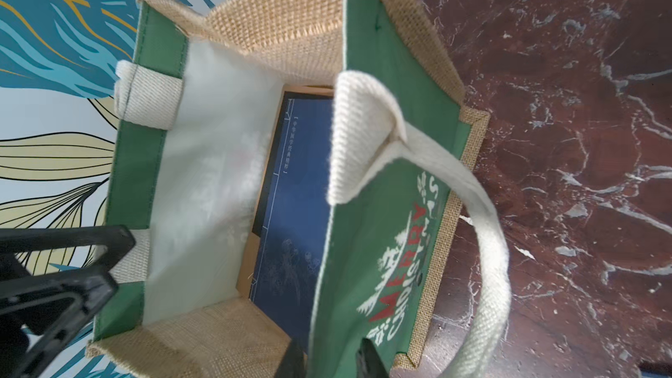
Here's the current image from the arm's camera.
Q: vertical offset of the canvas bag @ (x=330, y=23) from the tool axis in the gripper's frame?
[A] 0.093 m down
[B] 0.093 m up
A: B
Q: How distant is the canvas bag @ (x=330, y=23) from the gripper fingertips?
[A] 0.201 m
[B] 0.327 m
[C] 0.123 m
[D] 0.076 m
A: C
